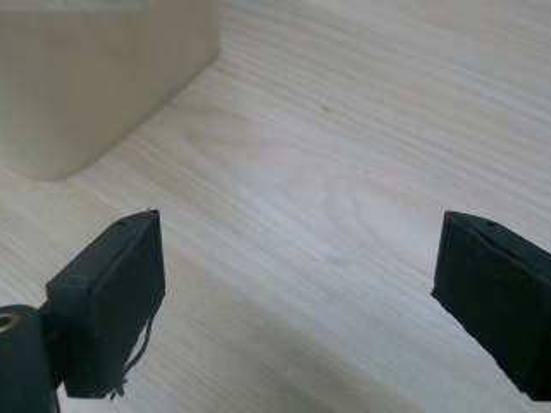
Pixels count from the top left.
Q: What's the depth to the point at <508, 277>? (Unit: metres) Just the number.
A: 0.073
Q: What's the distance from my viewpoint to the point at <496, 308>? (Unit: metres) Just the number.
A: 0.076
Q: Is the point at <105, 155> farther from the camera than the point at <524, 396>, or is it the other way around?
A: point at <105, 155>
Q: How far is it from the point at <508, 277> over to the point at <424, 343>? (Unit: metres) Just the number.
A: 0.080
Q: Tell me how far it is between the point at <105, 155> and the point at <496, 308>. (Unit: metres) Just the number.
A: 0.173
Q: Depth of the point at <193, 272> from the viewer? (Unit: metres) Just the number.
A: 0.153
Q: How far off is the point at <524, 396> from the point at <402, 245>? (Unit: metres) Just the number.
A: 0.068
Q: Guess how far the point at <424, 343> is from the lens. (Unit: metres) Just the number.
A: 0.142
